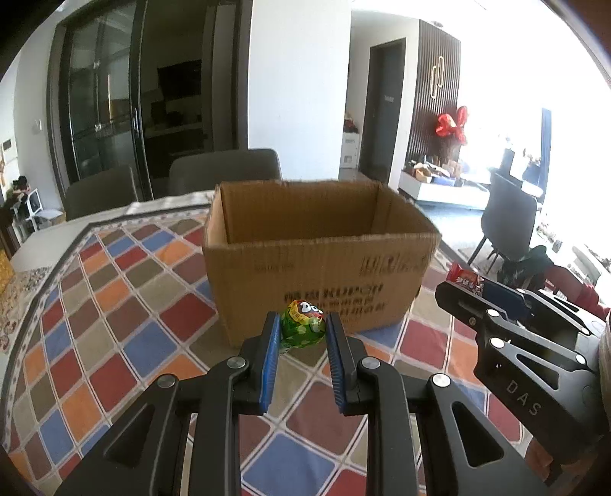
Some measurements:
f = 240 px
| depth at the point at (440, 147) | 2.20 meters |
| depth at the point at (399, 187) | 2.46 meters |
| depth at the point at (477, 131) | 2.07 meters |
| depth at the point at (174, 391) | 0.06 meters |
